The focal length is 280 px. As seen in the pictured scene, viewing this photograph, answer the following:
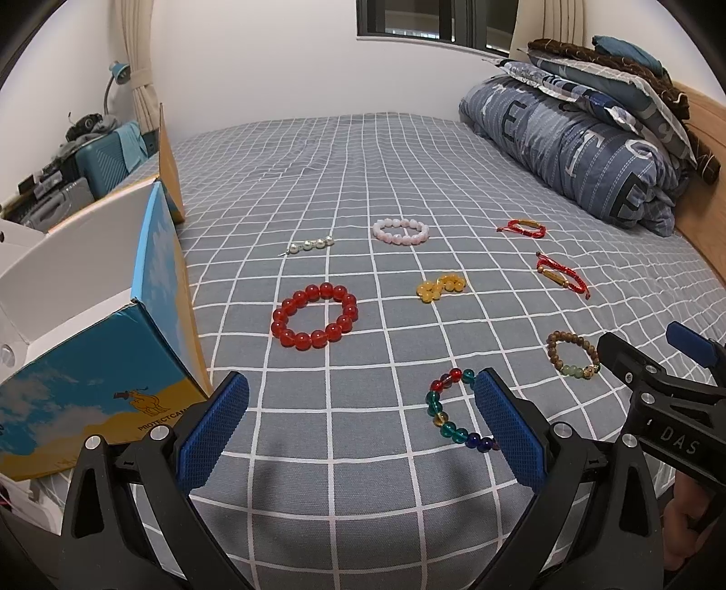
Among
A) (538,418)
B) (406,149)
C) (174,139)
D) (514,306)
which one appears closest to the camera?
(538,418)

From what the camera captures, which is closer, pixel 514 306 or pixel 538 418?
pixel 538 418

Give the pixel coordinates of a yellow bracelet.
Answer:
(441,287)

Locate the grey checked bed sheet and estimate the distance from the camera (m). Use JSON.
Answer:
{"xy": [363, 159], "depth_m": 0.685}

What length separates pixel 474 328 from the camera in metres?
0.234

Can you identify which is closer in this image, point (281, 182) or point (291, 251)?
point (291, 251)

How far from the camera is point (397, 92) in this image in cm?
94.9

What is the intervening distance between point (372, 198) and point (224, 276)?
0.288 meters

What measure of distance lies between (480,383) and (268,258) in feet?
0.889

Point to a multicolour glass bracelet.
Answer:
(442, 417)

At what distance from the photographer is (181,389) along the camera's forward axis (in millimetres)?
140

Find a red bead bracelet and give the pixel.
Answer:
[315, 315]

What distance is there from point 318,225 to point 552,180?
0.665 meters

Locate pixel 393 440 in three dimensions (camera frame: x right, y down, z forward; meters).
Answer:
(0.020, 0.091, 0.160)

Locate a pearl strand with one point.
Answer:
[308,245]

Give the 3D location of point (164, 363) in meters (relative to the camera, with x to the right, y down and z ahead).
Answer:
(-0.108, 0.036, 0.123)

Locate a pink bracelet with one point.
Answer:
[400, 231]

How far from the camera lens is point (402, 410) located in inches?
7.01

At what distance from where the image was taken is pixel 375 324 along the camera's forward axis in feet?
0.785

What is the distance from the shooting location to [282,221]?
15.53 inches

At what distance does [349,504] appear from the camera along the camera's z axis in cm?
12.7

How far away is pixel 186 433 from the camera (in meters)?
0.064

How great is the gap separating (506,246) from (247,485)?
15.14 inches
